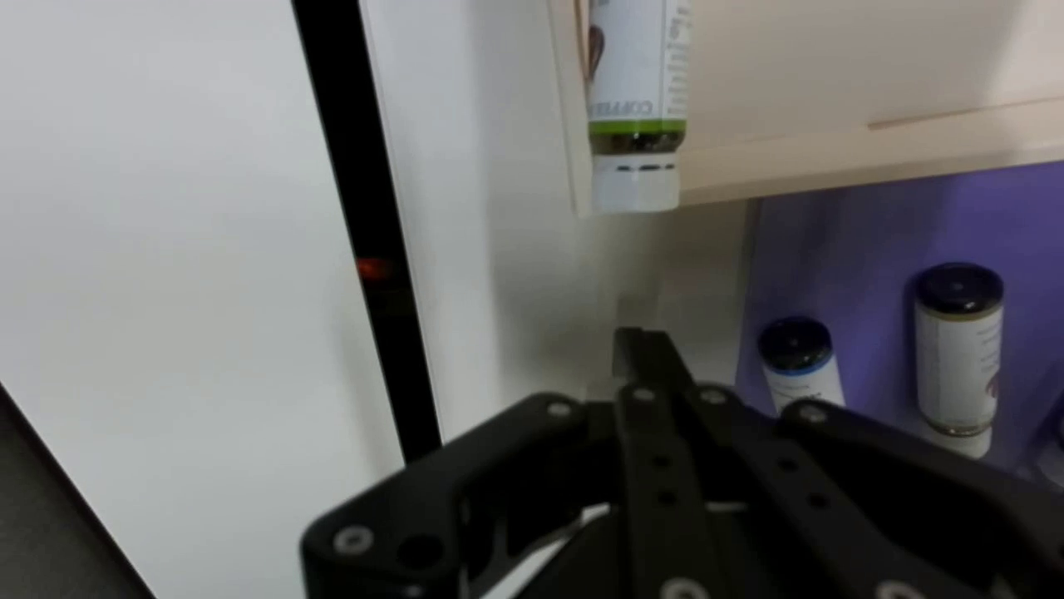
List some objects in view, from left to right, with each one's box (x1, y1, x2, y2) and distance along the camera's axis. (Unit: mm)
1. wooden shelf: [550, 0, 1064, 215], 175 mm
2. white bottle: [588, 0, 692, 212], 133 mm
3. bottle with black cap: [758, 317, 845, 413], 206 mm
4. bottle with black cap: [914, 263, 1004, 437], 192 mm

